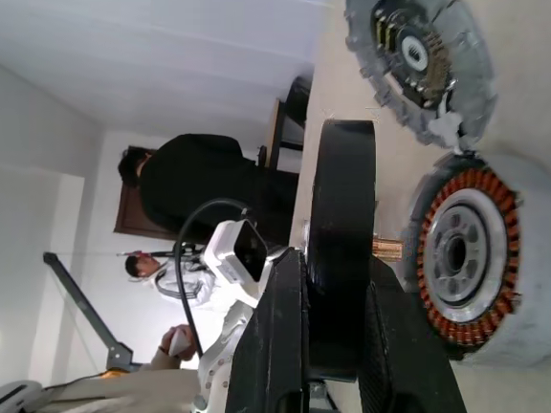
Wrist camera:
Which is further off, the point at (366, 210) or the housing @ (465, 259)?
the housing @ (465, 259)
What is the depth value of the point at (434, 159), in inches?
9.6 in
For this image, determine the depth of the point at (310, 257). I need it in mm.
81 mm
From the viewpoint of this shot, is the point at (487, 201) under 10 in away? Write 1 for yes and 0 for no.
1
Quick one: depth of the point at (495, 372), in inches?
6.9 in
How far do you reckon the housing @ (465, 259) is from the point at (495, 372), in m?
0.055 m
